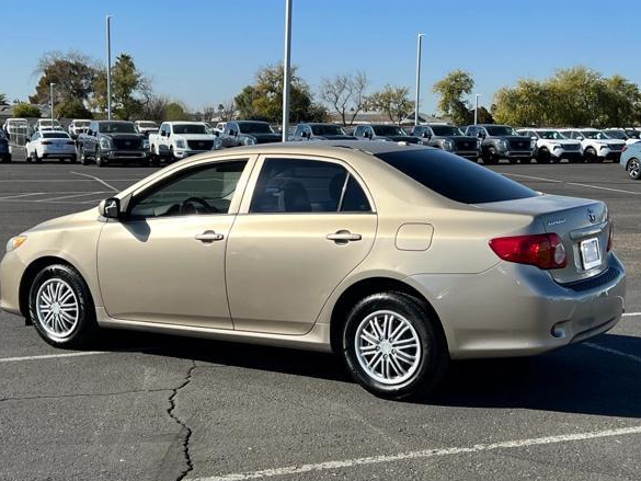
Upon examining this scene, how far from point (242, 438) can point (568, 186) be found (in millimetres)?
22522

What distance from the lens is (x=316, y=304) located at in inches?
207

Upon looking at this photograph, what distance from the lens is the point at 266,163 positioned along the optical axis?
566 cm

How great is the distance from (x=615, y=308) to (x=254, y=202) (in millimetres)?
2490

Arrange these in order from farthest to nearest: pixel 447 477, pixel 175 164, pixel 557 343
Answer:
pixel 175 164 → pixel 557 343 → pixel 447 477

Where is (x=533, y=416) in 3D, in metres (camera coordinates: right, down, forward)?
(1.27, 1.06, 4.87)

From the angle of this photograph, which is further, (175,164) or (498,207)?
(175,164)

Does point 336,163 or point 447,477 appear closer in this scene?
point 447,477

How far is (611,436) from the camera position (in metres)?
4.55

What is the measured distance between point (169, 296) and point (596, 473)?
310cm

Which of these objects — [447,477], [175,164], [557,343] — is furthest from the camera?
[175,164]

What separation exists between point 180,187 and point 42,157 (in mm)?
35206

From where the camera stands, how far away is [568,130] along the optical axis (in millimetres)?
45414

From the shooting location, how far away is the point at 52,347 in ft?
21.1

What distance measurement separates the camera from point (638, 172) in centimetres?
2805

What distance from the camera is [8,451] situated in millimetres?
4315

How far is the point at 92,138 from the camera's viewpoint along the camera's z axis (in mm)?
36409

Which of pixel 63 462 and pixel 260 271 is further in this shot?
pixel 260 271

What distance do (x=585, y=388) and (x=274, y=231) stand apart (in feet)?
7.63

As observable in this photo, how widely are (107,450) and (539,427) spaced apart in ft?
7.93

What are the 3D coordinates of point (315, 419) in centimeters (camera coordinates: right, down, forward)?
(-3, 106, 483)

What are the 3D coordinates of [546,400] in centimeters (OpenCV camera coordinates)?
(144, 102, 518)

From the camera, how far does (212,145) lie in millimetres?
35049
